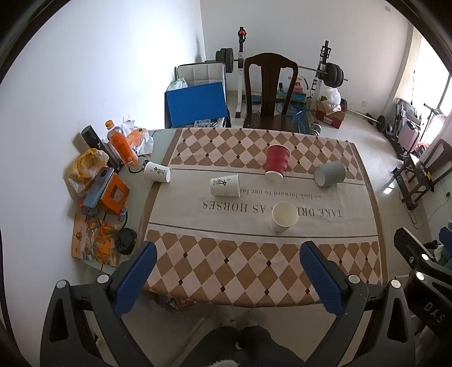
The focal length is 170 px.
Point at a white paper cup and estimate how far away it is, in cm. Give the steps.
Position in the image: (284, 213)
Edges: (274, 205), (289, 227)
Apparent span = sqrt((289 - 274)^2 + (227 - 205)^2) = 27 px
True span: about 7.3 cm
Distance = focal length * true span / apparent span = 170 * 7.3 / 27 = 46.0 cm
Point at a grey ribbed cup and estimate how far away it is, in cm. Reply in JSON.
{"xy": [328, 174], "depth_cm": 52.8}
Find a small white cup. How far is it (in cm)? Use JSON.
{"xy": [154, 172], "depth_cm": 58.0}
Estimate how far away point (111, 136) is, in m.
0.515
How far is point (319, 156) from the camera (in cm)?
66.6
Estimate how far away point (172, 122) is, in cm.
121.0
